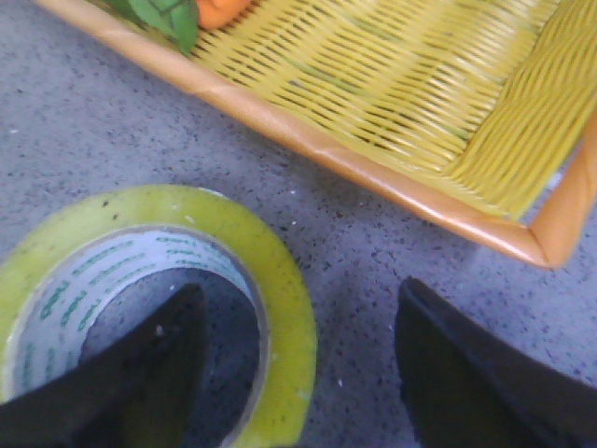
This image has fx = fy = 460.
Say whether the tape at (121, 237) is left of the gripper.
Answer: Yes.
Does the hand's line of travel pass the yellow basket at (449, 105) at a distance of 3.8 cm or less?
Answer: No.
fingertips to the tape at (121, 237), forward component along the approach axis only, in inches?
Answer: 1.6 in.
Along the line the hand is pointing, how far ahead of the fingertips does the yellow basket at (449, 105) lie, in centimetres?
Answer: 13.2 cm.
